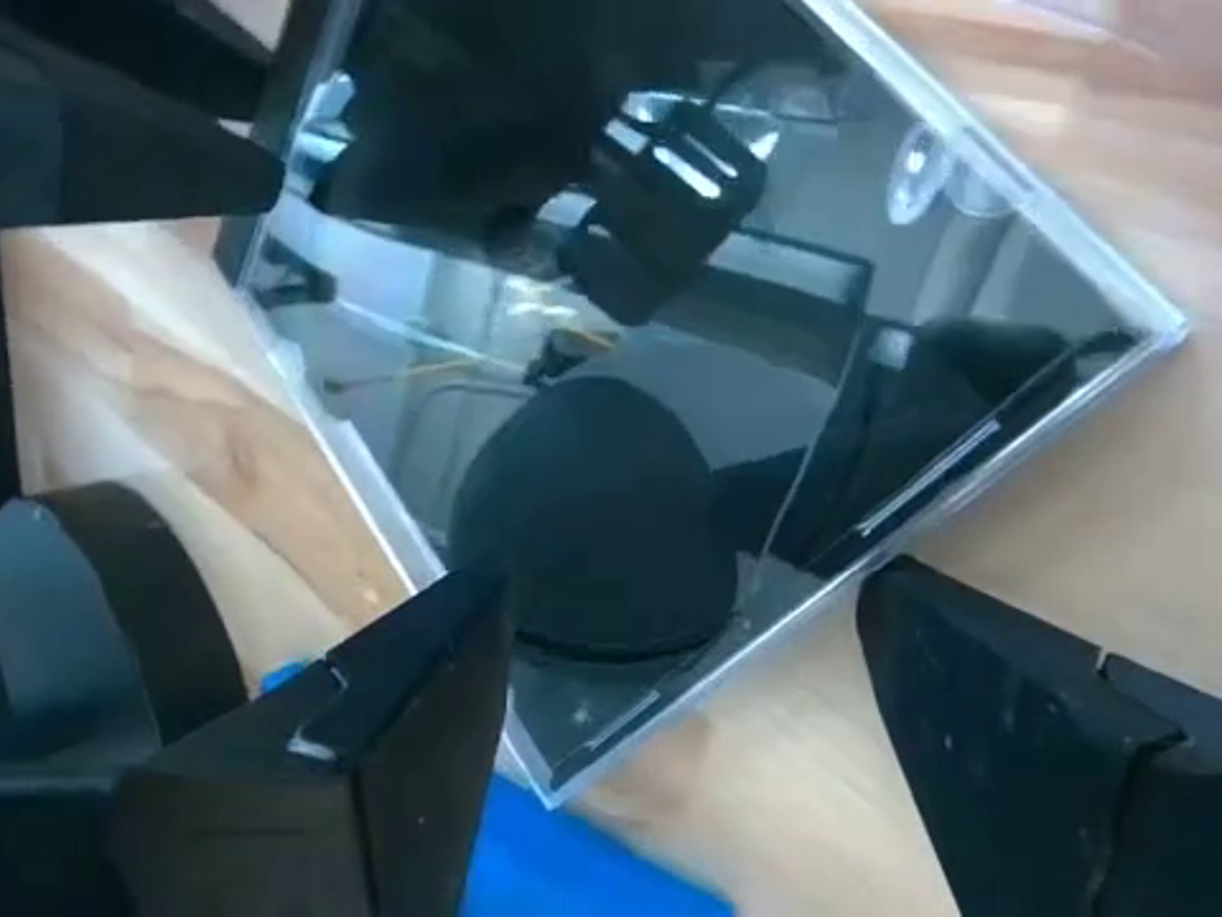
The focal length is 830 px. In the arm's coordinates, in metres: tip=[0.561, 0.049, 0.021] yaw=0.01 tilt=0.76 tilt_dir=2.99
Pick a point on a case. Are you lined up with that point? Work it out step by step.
Case: at (693, 309)
Where the gripper would land if it went straight down: (784, 563)
Gap right in the picture ≈ -0.017 m
Gap up in the picture ≈ 0.036 m
Picture right, in the arm's axes = (cos(yaw), sin(yaw)) = (cos(0.01), sin(0.01)) = (1.000, 0.010)
Picture up, in the arm's axes = (-sin(yaw), cos(yaw)) = (-0.010, 1.000)
Move = gap right × picture right + gap up × picture up = -0.017 × (1.000, 0.010) + 0.036 × (-0.010, 1.000) = (-0.017, 0.036) m
New position = tip + move = (0.561, 0.049) + (-0.017, 0.036) = (0.544, 0.085) m
Distance to move = √((-0.017)² + 0.036²) = 0.040 m
Lined up (within 0.02 m)? 0.040 ≥ 0.02, so no
